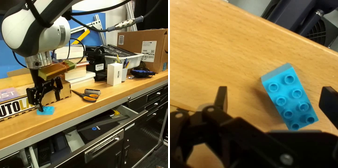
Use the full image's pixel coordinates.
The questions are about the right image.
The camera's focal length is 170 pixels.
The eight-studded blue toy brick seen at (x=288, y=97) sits 16.3cm from the camera.
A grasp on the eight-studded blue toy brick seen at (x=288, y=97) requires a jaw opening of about 3.1cm.
